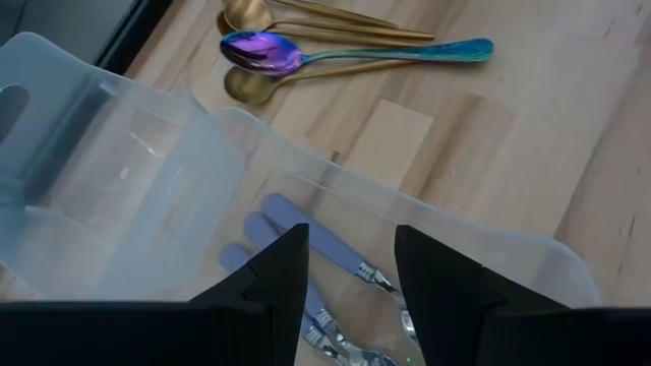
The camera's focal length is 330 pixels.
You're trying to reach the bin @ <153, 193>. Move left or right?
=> left
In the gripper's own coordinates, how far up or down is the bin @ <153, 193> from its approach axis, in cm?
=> down by 4.5
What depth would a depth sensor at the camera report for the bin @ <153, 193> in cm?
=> 27.5
